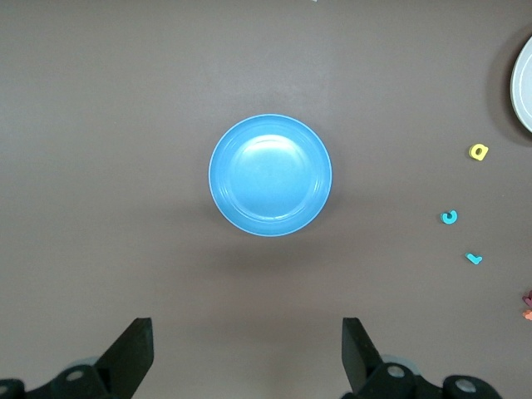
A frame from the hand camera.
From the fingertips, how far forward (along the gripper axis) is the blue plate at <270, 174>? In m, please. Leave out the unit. 0.383
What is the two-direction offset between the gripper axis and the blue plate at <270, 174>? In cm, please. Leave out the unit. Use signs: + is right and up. [+1.3, +7.7]
